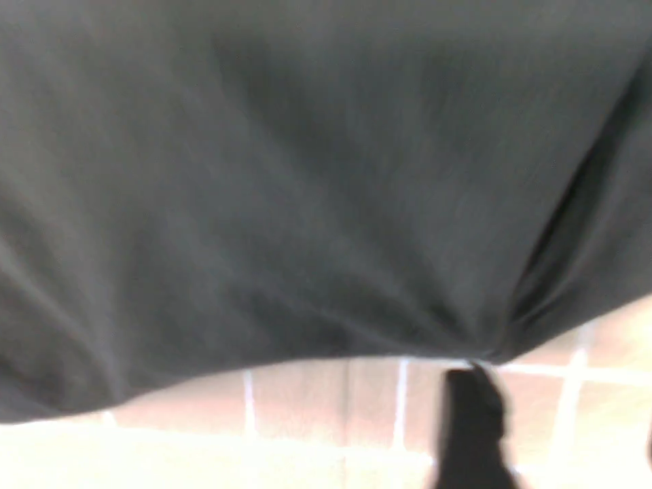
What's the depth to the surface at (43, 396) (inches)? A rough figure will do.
About 8 inches from the camera.
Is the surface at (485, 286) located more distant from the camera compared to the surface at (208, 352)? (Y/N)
N
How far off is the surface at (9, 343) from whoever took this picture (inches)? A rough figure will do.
Roughly 8 inches from the viewpoint.
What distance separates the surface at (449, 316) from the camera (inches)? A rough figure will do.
7 inches or so.
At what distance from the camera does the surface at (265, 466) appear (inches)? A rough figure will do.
Somewhere near 8 inches.
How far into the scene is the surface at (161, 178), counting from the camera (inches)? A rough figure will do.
The surface at (161, 178) sits about 6 inches away.
